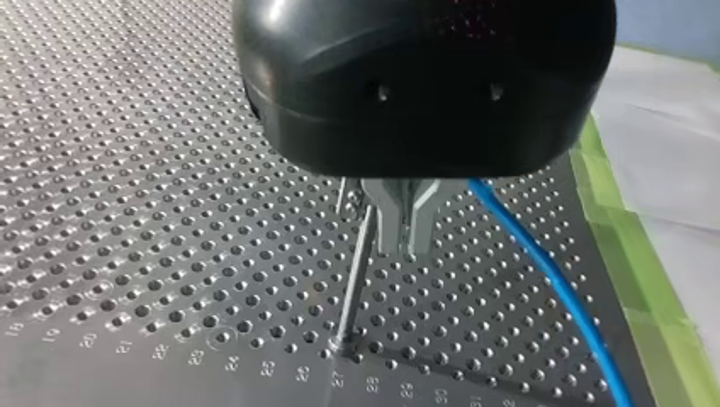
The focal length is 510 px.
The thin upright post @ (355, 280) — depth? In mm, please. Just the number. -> 271
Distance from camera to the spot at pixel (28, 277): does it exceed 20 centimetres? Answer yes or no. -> Yes
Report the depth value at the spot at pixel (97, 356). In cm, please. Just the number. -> 28.0
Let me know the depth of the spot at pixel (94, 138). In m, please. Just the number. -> 0.419
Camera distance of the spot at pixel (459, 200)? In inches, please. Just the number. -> 17.1
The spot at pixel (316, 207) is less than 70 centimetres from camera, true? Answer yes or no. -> Yes
